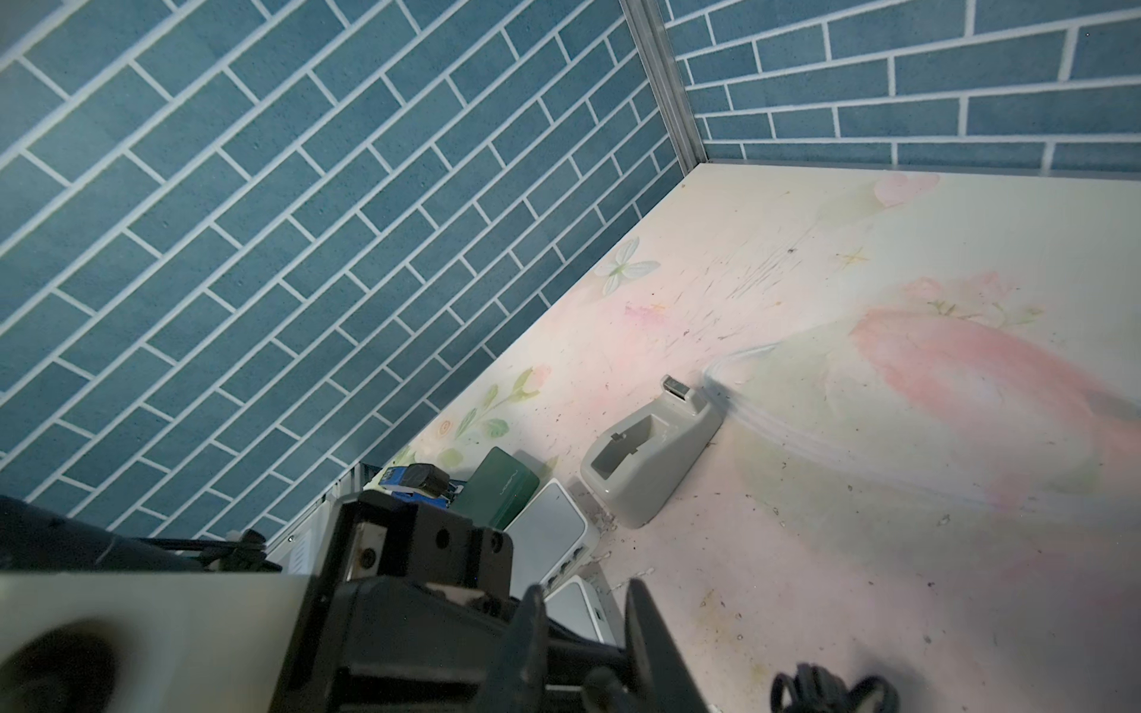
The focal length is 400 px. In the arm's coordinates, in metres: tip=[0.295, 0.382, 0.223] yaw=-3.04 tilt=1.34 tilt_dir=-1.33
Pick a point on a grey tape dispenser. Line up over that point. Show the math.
Grey tape dispenser: at (654, 456)
Spot straight below the gripper: below the picture
Error right in the picture ≈ -0.025 m
Error up in the picture ≈ 0.155 m
Picture right, in the arm's axes = (cos(yaw), sin(yaw)) = (cos(-3.04), sin(-3.04)) = (-0.995, -0.101)
Picture up, in the arm's axes = (-sin(yaw), cos(yaw)) = (0.101, -0.995)
Move = error right * picture right + error up * picture up = -0.025 * (-0.995, -0.101) + 0.155 * (0.101, -0.995) = (0.041, -0.152) m
Goal = tip + move = (0.295, 0.382) + (0.041, -0.152) = (0.336, 0.230) m
Length of the move = sqrt(0.041^2 + (-0.152)^2) = 0.157 m
Lined up before moving (within 0.02 m)? 0.157 >= 0.02, so no
